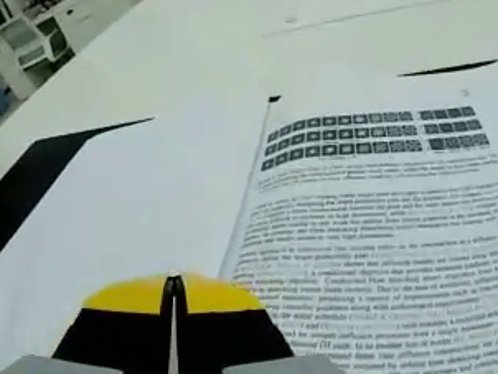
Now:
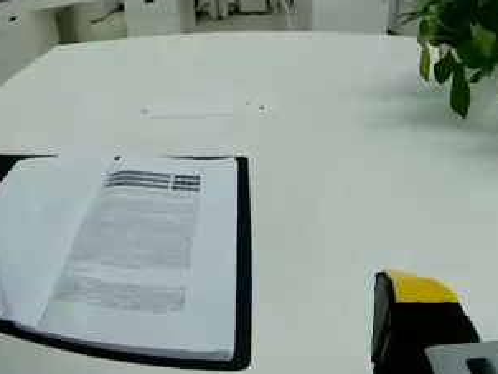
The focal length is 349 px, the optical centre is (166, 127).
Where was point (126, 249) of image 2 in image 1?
[364, 372]
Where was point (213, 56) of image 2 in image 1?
out of view
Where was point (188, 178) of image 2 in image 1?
[452, 116]
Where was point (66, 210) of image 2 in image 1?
[176, 241]
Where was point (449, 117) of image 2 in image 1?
out of view
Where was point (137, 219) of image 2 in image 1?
[379, 256]
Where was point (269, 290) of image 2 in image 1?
out of view
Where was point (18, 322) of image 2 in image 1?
out of view
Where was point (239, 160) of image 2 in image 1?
out of view
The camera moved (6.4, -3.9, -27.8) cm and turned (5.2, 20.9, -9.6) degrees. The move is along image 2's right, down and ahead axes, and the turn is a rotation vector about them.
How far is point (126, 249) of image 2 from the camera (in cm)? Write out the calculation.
In image 1: (364, 372)
Lens distortion: too large to triangulate
Estimated depth ≈ 36.5 cm
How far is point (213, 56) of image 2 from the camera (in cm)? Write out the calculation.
In image 1: out of view, so can't triangulate
Estimated depth ≈ 93.5 cm
